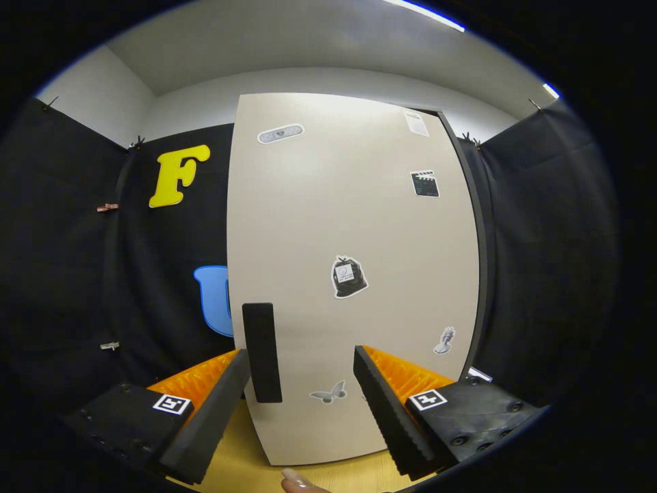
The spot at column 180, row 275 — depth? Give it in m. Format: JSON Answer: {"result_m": 0.668}
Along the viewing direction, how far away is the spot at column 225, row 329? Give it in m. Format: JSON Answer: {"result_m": 0.660}
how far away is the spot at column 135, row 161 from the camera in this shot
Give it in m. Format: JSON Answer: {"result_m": 0.672}
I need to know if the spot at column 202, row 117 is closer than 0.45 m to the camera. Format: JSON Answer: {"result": false}
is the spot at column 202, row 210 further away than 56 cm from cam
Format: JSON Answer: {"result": true}
